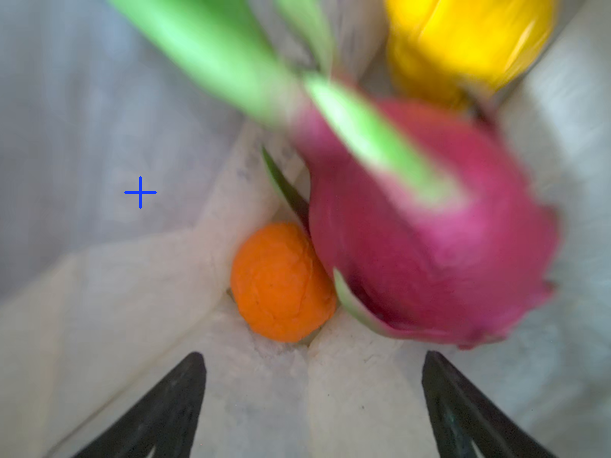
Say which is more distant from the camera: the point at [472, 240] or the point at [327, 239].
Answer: point at [327, 239]
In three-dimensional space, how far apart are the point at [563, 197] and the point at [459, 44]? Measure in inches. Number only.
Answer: 3.3
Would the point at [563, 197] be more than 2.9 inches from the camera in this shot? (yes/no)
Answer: Yes
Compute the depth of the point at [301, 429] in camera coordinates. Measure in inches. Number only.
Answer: 6.4
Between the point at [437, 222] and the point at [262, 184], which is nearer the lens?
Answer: point at [437, 222]
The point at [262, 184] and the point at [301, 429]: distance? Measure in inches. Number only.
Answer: 5.6
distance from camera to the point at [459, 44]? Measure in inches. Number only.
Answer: 3.8
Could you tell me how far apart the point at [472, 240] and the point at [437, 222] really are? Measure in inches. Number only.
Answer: 0.5
